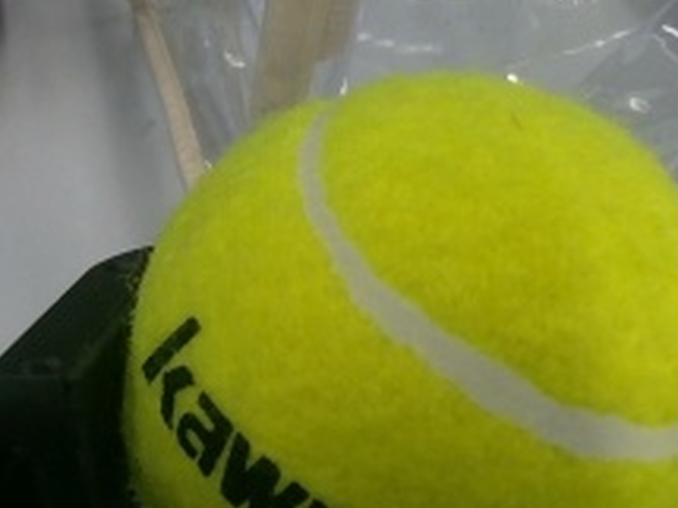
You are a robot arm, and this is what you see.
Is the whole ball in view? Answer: No, partly cut off
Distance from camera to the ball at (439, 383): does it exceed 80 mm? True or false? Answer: false
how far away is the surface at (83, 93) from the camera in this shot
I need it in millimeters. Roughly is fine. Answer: 330 mm
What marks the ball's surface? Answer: It has a curved pale seam line and dark printed lettering.
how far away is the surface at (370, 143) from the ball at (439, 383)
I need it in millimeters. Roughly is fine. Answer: 24 mm
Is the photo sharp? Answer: No, the image looks soft and slightly blurry.
